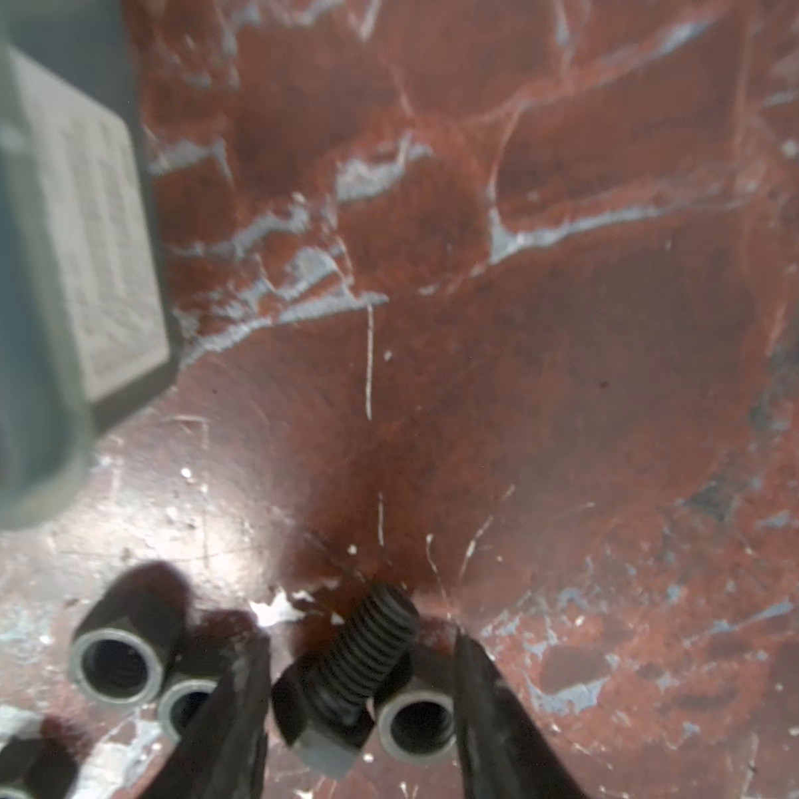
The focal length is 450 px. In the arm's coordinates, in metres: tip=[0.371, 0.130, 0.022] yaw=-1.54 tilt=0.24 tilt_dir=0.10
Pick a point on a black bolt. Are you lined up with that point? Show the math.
Black bolt: at (352, 670)
Spot straight below the gripper: (350, 650)
Error right in the picture ≈ 0.001 m
Error up in the picture ≈ -0.004 m
Picture right, in the arm's axes = (cos(yaw), sin(yaw)) = (cos(-1.54), sin(-1.54)) = (0.031, -1.000)
Picture up, in the arm's axes = (-sin(yaw), cos(yaw)) = (1.000, 0.031)
Move = error right · picture right + error up · picture up = 0.001 · (0.031, -1.000) + (-0.004) · (1.000, 0.031) = (-0.004, -0.001) m
New position = tip + move = (0.371, 0.130) + (-0.004, -0.001) = (0.367, 0.129) m
Distance to move = √((-0.004)² + (-0.001)²) = 0.004 m
Lined up (within 0.02 m)? 0.004 < 0.02, so yes
